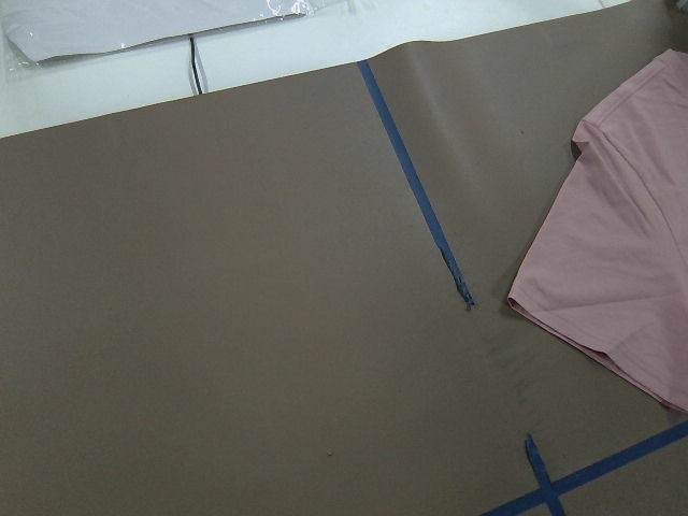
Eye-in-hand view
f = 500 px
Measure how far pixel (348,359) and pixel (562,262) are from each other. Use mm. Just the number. 205
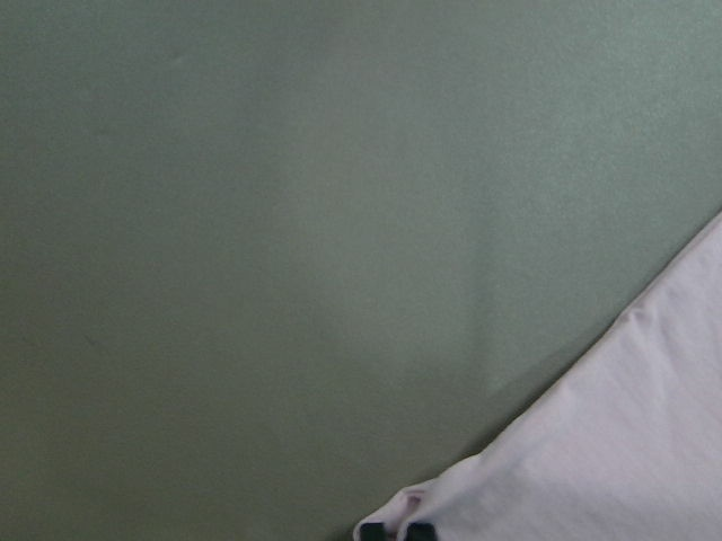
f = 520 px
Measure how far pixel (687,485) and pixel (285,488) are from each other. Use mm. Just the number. 126
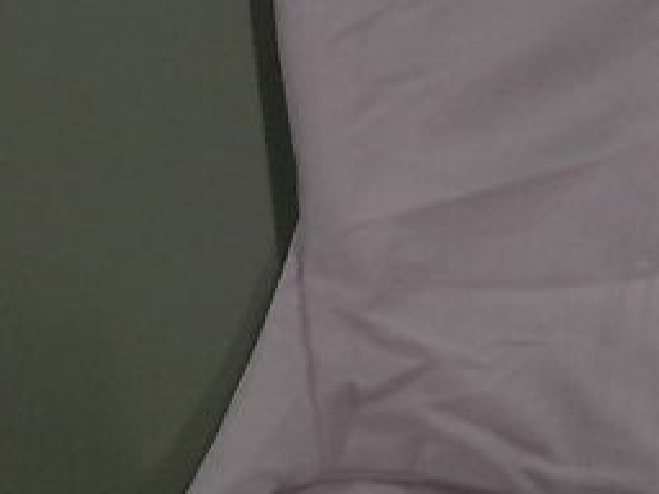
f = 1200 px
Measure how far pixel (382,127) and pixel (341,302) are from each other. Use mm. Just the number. 50
